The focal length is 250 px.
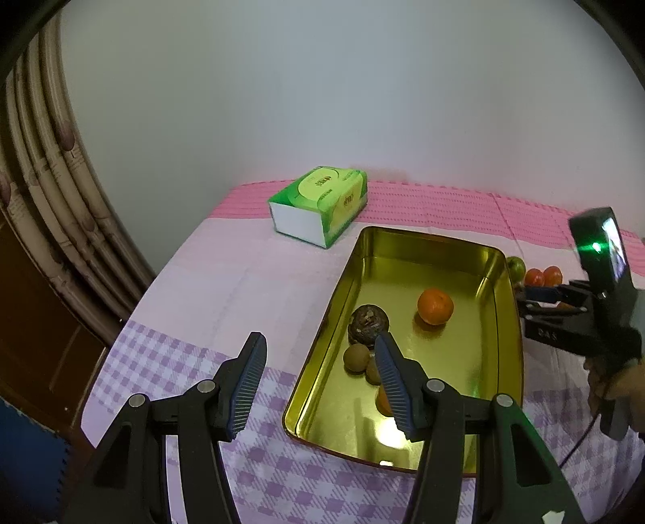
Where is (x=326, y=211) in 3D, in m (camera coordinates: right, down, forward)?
(0.007, -0.079, 0.302)

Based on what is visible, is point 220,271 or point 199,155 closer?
point 220,271

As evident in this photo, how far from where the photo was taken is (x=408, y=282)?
0.276 meters

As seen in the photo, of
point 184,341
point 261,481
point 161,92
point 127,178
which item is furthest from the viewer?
point 127,178

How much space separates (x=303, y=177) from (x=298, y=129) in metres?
0.142

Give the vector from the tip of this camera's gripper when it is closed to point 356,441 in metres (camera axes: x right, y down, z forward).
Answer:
(0.030, 0.101, 0.039)

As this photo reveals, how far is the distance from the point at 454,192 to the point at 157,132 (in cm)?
71.3

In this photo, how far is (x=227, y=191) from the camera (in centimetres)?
56.9

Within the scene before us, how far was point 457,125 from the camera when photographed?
1.093 ft

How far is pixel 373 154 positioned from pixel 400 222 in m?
0.162

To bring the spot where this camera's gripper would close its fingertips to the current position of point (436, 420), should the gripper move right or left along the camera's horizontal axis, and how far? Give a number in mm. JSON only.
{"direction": "right", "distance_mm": 34}

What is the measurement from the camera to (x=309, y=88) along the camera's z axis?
353 millimetres

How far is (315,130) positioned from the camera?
41.6 cm

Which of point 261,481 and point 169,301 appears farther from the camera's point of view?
point 169,301

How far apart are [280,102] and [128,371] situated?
503 millimetres

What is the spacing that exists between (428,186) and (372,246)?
239 mm

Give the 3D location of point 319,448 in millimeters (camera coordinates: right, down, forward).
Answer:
(-1, 113, 133)

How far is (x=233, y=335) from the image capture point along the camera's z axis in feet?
0.841

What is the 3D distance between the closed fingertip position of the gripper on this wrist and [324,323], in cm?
7.2

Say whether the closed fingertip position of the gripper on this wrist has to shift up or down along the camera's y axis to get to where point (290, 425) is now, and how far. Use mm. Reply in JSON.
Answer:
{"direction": "down", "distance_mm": 75}

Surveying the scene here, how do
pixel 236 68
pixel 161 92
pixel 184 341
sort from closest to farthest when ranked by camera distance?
pixel 184 341, pixel 236 68, pixel 161 92

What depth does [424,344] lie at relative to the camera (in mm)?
222

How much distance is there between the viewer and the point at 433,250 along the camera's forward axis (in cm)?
27.0

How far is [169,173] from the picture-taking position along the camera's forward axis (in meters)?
0.557

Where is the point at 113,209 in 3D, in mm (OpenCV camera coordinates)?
(-832, -261, 713)

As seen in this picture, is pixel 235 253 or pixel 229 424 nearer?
pixel 229 424

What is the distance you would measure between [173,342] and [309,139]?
0.418m
